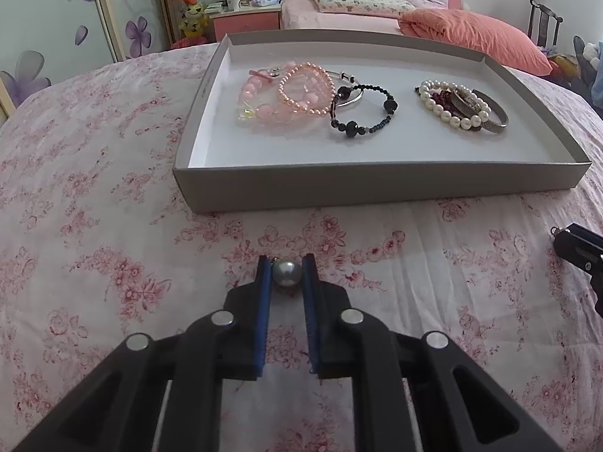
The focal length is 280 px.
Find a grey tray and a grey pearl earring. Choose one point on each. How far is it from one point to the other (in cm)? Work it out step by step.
Grey tray: pixel (379, 179), depth ≈ 12.9 cm
Grey pearl earring: pixel (286, 275), depth ≈ 11.6 cm
Difference in the image plane ≈ 6.1 cm
Depth difference = 12.9 − 11.6 = 1.3 cm
Total distance = √(difference in the image plane² + depth difference²) = √(6.1² + 1.3²) = 6.2 cm
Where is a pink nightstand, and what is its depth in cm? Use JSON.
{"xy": [243, 21], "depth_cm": 151.2}
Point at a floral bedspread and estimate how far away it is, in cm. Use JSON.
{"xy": [62, 220], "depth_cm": 14.6}
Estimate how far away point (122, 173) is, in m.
0.171
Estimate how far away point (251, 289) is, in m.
0.095
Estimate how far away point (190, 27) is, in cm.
160.2
